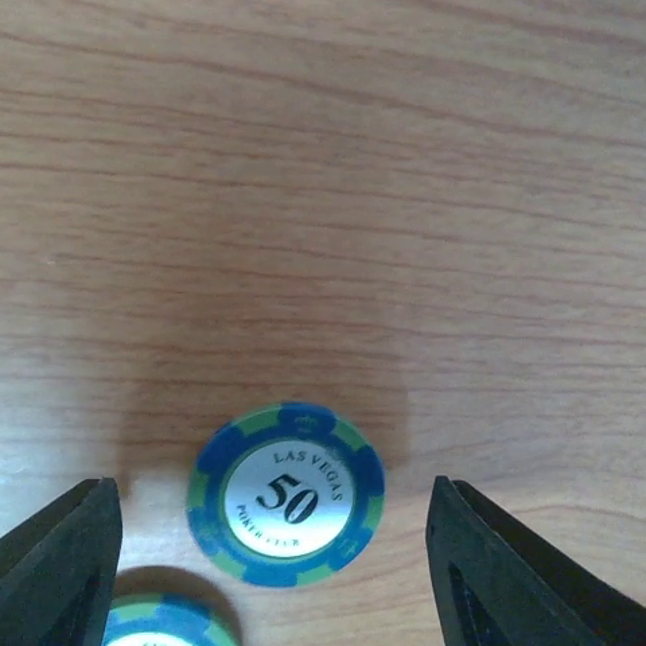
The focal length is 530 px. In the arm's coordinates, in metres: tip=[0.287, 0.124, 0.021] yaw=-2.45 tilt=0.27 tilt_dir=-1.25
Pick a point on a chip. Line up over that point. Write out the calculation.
Chip: pixel (287, 483)
Where the gripper would land: (270, 489)
Error right in the image ≈ 0.003 m
Error up in the image ≈ 0.001 m
Image right, in the arm's axes = (cos(yaw), sin(yaw)) = (cos(-2.45), sin(-2.45)) = (-0.770, -0.638)
Image up, in the arm's axes = (-sin(yaw), cos(yaw)) = (0.638, -0.770)
Move = error right × image right + error up × image up = 0.003 × (-0.770, -0.638) + 0.001 × (0.638, -0.770) = (-0.002, -0.003) m
Goal = tip + move = (0.287, 0.124) + (-0.002, -0.003) = (0.285, 0.121) m
Length of the move = √((-0.002)² + (-0.003)²) = 0.004 m
Lined up to begin with (within 0.02 m)? 0.004 < 0.02, so yes
